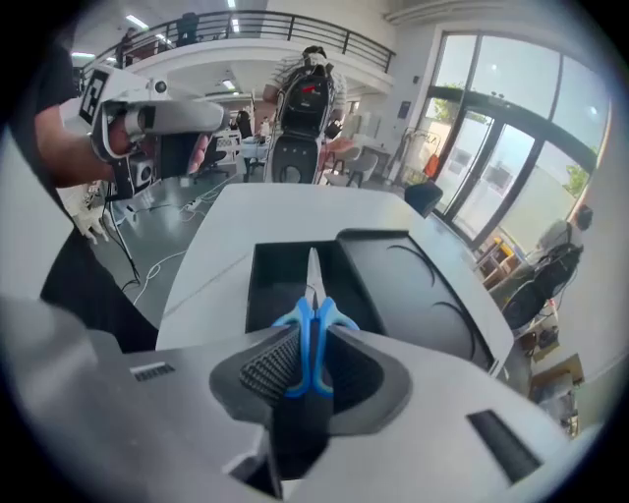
What is the depth value of the box tray at <277, 286>? No need to be exact. Reply in plain English.
Approximately 221 millimeters.
Length of the straight line joining the point at <272, 274> and the point at <215, 299>? No need to be exact. Reply in plain English.
My estimate is 94 millimeters.
Can you measure the point at <191, 180> to the point at <373, 200>? No need to be exact. Reply in plain English.
Roughly 3282 millimeters.
